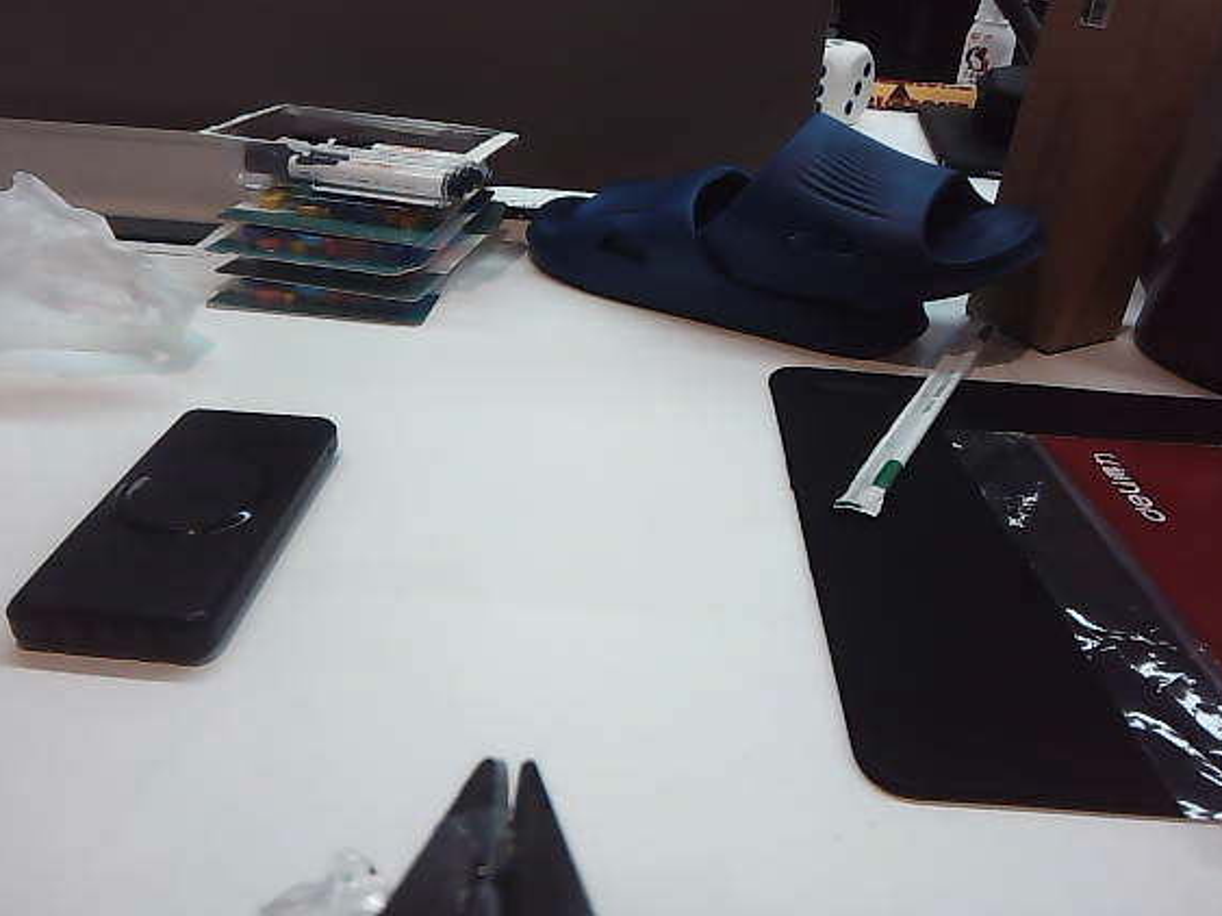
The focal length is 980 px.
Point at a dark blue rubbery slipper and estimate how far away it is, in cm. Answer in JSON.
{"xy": [793, 231], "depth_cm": 55.7}
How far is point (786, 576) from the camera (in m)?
0.386
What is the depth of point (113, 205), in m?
0.750
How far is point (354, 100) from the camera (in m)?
0.743
